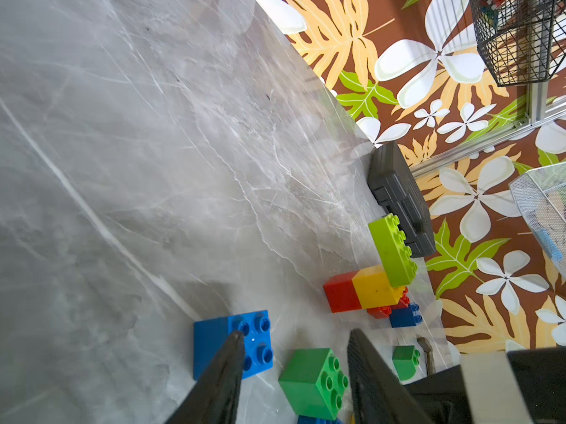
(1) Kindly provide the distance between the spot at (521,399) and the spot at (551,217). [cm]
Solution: 64.7 cm
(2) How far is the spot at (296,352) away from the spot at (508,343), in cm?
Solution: 68.0 cm
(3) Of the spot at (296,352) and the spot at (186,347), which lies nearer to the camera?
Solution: The spot at (186,347)
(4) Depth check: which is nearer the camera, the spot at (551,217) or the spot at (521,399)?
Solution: The spot at (521,399)
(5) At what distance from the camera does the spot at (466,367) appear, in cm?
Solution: 10.9 cm
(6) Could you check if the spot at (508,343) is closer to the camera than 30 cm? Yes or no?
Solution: No
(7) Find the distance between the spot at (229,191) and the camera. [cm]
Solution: 22.1 cm
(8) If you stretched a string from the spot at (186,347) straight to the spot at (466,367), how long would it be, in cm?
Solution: 15.4 cm
